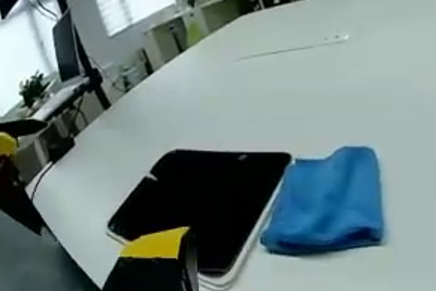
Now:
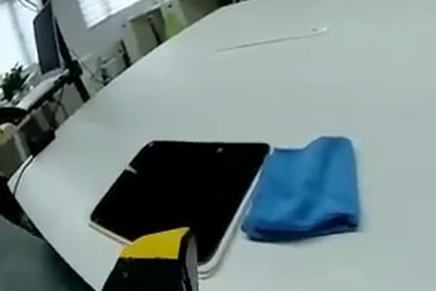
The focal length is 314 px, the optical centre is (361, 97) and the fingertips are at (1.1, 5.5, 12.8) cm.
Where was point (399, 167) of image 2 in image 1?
[423, 178]
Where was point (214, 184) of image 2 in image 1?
[234, 193]
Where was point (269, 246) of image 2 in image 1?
[289, 260]
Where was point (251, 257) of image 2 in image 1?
[270, 270]
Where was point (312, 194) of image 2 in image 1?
[334, 207]
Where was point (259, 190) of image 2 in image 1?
[279, 202]
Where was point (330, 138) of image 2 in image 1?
[353, 148]
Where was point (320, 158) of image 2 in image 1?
[342, 170]
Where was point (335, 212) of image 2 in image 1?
[357, 225]
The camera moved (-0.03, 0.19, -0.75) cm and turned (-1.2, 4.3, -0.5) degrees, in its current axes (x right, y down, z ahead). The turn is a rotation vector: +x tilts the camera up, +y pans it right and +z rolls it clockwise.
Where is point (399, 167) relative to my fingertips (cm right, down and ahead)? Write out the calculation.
Match in image 1: (423, 178)
Lens distortion: small
With the camera's turn undone = (423, 178) rotated by (1.2, -4.3, 0.5) degrees = (398, 171)
Parallax in y = 171 - 167 = 4 px, too small to triangulate
Depth: about 27.3 cm
Right of the camera: about 3.3 cm
Down from the camera: about 6.3 cm
From the fingertips = (right, down, depth) - fingertips = (3.3, 6.3, 27.3) - (1.1, 5.5, 12.8) = (2.2, 0.8, 14.5) cm
If I closed now, would that point be between the fingertips? no
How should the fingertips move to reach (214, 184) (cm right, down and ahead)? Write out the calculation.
Match in image 1: (234, 193)
Lens distortion: too large to triangulate
Depth: about 28.4 cm
Right of the camera: about -14.9 cm
Down from the camera: about 8.8 cm
From the fingertips = (right, down, depth) - fingertips = (-14.9, 8.8, 28.4) - (1.1, 5.5, 12.8) = (-16.0, 3.3, 15.6) cm
If I closed now, would that point be between the fingertips? no
